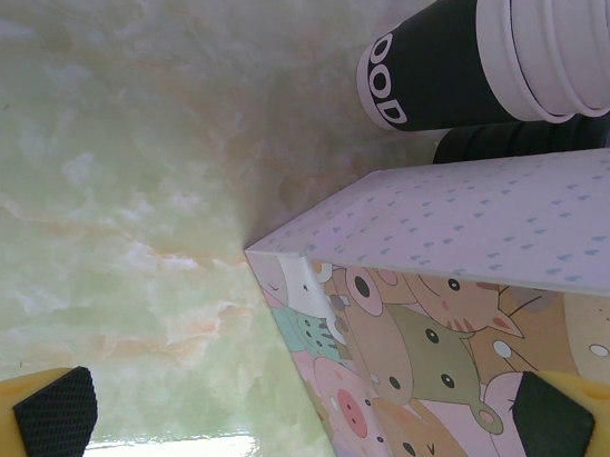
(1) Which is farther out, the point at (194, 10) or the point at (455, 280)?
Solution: the point at (194, 10)
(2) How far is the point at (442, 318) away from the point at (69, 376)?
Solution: 11.5cm
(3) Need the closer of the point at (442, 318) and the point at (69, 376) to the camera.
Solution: the point at (69, 376)
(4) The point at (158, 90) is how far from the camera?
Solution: 21.0cm
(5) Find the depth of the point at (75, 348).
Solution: 18.9cm
